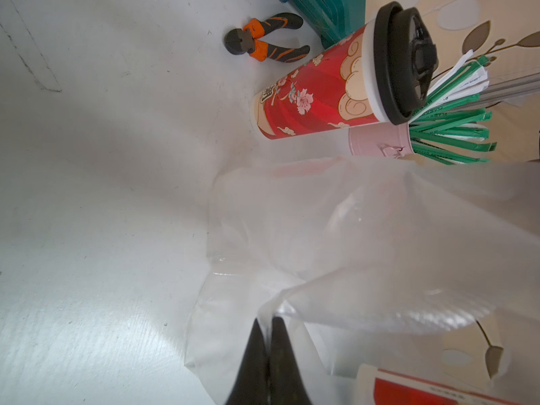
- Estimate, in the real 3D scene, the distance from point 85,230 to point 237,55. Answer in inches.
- Around 9.4 in.
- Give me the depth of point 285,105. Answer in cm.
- Roughly 24.6 cm from the viewpoint.
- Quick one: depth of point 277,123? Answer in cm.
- The depth is 26.8 cm.
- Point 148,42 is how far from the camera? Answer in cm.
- Roughly 20.6 cm from the viewpoint.
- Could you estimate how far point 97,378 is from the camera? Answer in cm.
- 18.2 cm or so.
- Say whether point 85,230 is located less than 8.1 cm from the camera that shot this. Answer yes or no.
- No.
